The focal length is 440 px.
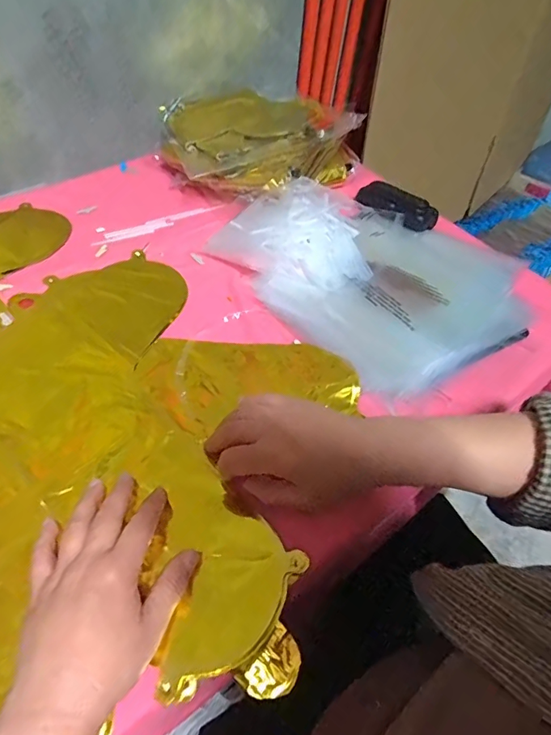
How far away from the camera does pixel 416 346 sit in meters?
0.424

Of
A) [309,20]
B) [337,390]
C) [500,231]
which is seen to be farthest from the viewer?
[500,231]

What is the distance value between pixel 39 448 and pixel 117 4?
1.730ft

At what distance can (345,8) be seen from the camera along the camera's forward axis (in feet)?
2.327

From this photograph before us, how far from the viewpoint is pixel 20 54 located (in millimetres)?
496

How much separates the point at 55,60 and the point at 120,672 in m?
0.627

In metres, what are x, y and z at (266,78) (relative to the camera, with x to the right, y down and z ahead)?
(-0.015, -0.466, 0.706)

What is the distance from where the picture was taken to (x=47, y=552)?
0.311 meters

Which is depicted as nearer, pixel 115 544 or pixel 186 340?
pixel 115 544

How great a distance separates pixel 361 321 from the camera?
0.441 metres

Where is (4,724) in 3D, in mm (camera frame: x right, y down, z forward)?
(-134, 176, 216)

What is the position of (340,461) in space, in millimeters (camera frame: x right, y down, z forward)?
(47, 67, 314)

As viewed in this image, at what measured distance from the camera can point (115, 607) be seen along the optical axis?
0.267 meters

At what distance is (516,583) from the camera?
10.32 inches

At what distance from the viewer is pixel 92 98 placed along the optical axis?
0.569m

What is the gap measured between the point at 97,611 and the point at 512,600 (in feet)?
0.795

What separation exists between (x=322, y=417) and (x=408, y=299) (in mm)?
199

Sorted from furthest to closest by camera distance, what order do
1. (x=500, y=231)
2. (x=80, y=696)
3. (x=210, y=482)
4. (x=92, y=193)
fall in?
(x=500, y=231) → (x=92, y=193) → (x=210, y=482) → (x=80, y=696)

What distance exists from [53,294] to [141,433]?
0.210 meters

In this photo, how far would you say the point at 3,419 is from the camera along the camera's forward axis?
0.392 meters

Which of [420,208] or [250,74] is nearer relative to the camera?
[420,208]

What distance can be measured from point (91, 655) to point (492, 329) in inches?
17.10

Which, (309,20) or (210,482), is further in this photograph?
(309,20)
